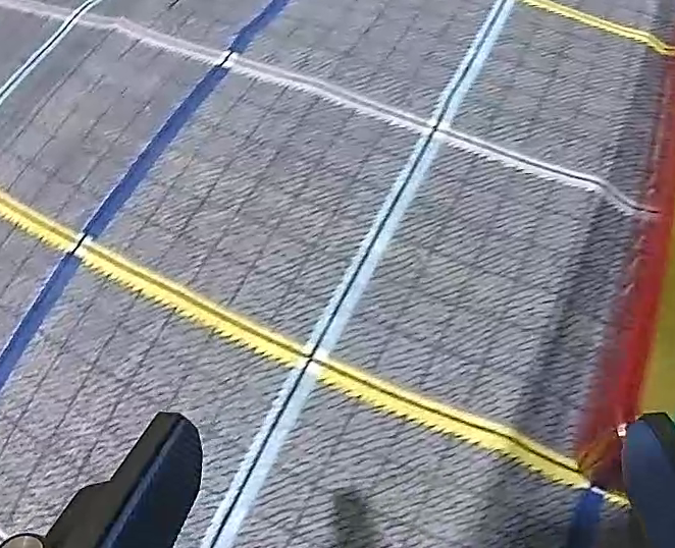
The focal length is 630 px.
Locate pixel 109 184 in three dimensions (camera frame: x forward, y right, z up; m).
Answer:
(0.246, -0.095, 0.036)

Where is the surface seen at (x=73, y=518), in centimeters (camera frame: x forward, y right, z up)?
(8.4, -4.1, -3.7)

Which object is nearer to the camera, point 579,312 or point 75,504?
point 75,504

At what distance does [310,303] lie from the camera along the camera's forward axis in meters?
0.218

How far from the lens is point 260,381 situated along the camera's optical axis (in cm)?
20.5

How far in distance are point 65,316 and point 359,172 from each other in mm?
126

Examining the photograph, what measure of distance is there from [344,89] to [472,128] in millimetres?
58

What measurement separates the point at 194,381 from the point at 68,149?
0.412ft

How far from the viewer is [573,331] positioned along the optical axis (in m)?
0.207

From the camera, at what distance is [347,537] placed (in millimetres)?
180

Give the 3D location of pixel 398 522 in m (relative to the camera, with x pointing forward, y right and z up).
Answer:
(0.182, 0.017, -0.076)

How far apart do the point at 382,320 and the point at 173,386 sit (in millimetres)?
75

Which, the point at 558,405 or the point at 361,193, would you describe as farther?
the point at 361,193

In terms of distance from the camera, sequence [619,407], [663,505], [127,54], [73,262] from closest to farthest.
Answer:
1. [663,505]
2. [619,407]
3. [73,262]
4. [127,54]

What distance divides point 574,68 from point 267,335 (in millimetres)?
186

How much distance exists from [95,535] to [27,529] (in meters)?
0.133

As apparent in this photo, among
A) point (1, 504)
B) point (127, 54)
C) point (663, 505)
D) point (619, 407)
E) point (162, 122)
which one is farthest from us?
point (127, 54)

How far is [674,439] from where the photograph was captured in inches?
3.68

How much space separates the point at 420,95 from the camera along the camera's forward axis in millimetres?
261

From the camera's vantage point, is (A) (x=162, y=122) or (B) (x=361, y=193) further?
(A) (x=162, y=122)

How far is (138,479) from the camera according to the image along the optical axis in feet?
0.308

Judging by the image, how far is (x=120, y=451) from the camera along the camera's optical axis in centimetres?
19.5

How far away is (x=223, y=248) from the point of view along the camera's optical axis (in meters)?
0.229
